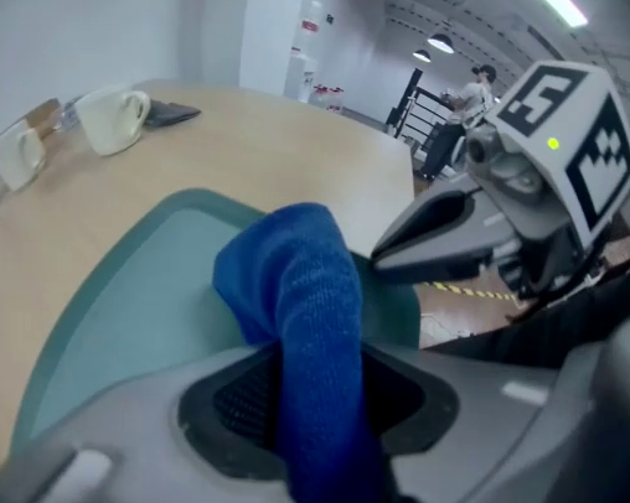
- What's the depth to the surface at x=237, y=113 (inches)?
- 11.7in
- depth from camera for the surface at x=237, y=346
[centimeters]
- 10.3cm
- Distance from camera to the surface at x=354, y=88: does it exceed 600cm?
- no
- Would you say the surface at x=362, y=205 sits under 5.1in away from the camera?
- no
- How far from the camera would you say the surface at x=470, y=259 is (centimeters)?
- 9.3cm
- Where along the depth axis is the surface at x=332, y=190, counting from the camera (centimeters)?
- 21.7cm
